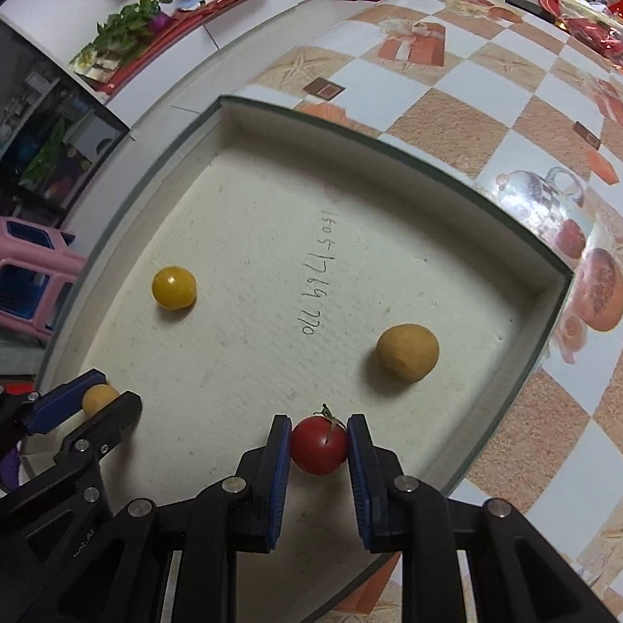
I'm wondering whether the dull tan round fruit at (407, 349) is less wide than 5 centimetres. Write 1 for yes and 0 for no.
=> 1
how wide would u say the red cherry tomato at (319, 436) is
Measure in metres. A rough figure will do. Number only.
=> 0.02
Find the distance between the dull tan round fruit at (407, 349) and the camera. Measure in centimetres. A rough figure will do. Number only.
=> 11
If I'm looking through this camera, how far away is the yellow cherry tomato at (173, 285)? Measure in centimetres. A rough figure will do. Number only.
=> 14
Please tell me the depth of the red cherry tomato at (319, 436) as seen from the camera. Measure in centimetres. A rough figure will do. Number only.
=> 11
